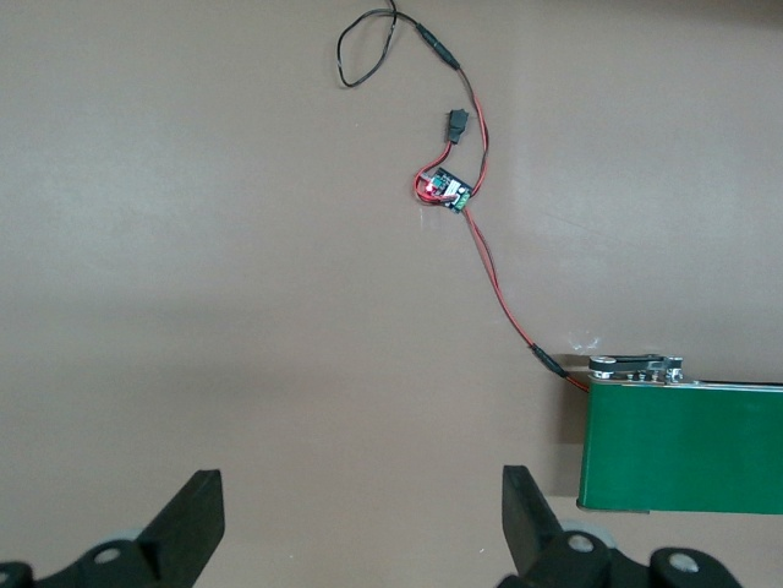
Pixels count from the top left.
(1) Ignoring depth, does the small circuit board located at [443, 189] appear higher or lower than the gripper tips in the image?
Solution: higher
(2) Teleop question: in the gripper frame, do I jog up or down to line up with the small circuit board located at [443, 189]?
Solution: up
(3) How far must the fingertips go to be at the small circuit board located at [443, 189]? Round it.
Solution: 45 cm
